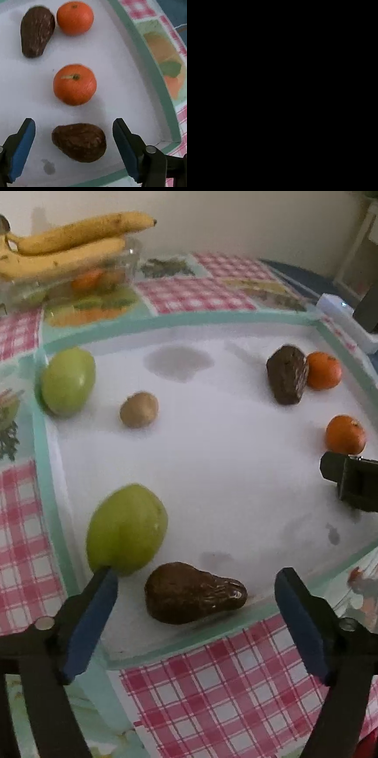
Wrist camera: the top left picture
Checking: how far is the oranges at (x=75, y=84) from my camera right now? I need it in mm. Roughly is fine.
I'd estimate 113 mm.

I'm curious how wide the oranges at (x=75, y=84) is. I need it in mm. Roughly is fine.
Somewhere near 36 mm.

